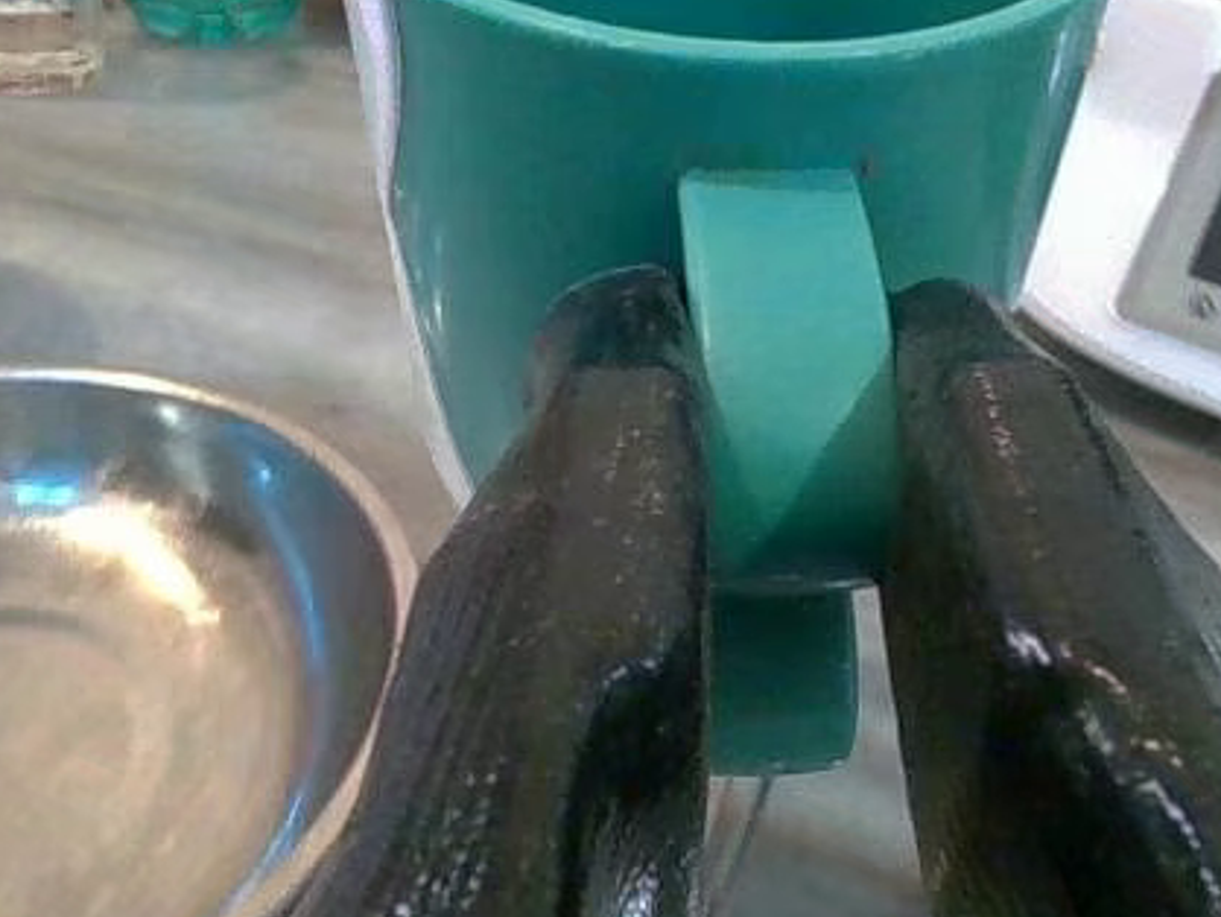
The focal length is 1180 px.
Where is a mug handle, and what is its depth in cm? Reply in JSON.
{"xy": [787, 293], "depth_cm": 8.6}
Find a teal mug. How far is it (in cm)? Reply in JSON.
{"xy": [813, 112], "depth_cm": 9.1}
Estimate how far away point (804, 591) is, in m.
0.083
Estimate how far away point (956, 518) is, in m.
0.066
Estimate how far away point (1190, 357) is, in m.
0.315
